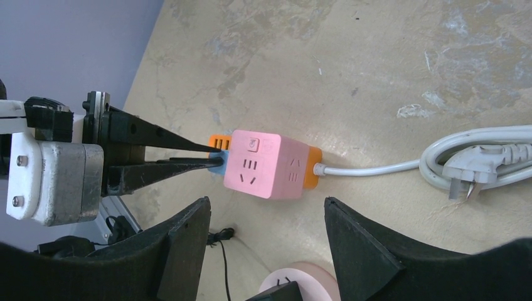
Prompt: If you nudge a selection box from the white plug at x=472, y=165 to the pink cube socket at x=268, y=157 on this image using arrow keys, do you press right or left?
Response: left

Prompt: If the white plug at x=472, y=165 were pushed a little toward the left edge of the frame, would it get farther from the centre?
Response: no

